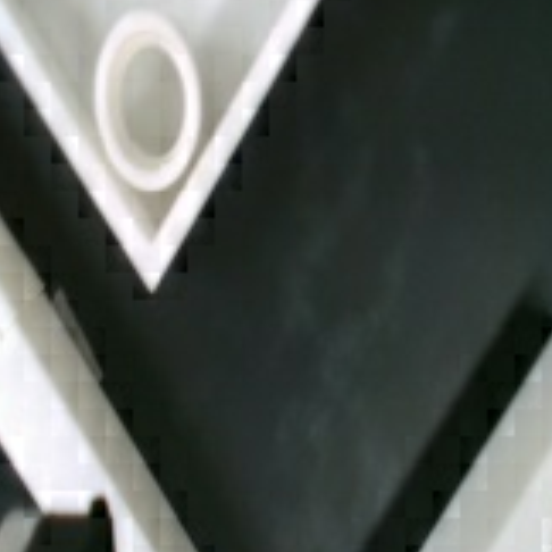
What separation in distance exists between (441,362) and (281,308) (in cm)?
6.9

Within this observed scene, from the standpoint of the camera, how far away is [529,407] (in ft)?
0.720

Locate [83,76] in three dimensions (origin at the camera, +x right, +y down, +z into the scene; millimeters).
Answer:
(-68, -40, 195)

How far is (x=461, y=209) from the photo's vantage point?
0.717ft

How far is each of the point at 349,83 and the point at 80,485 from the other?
127mm

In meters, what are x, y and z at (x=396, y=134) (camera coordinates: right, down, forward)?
(0.048, -0.032, 0.213)

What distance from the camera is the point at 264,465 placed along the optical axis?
0.719ft

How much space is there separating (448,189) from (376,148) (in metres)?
0.032

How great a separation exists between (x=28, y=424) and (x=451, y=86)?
0.169 m

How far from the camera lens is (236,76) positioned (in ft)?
0.655

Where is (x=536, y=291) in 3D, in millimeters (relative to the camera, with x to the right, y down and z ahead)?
(111, 4, 225)

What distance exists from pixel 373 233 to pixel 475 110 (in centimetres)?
5.0

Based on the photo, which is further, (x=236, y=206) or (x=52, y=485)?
(x=236, y=206)

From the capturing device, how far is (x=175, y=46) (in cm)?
17.5

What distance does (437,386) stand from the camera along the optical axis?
0.735 ft

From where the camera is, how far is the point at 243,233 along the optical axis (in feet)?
0.688

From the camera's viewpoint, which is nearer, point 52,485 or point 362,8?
point 52,485

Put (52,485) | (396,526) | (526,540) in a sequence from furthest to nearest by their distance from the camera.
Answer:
(396,526)
(526,540)
(52,485)

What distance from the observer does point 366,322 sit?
0.716ft

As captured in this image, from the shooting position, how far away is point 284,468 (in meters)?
0.220

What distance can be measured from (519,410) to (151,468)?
0.152 meters

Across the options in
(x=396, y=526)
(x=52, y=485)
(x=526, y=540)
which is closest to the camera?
(x=52, y=485)

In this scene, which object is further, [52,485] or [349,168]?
[349,168]
